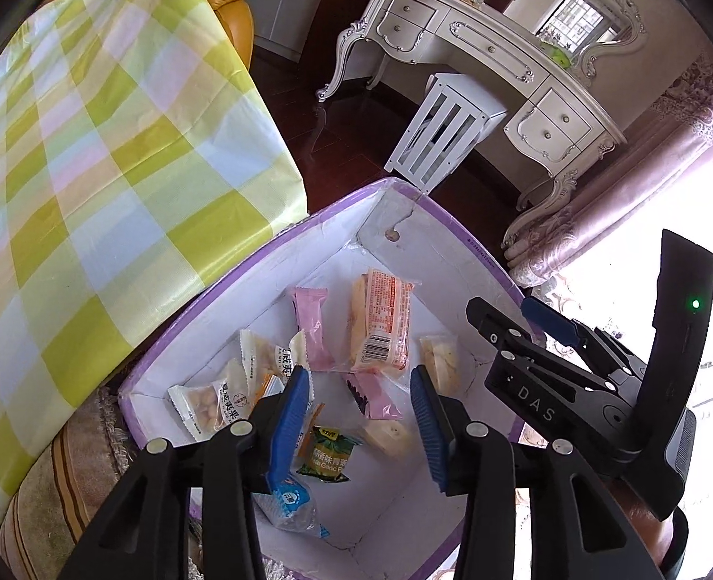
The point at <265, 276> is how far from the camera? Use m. 0.225 m
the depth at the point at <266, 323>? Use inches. 11.2 in
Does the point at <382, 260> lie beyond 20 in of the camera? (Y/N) N
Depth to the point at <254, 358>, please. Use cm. 25.0 cm
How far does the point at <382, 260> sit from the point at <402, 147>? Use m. 0.877 m
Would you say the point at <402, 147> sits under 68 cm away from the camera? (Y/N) N
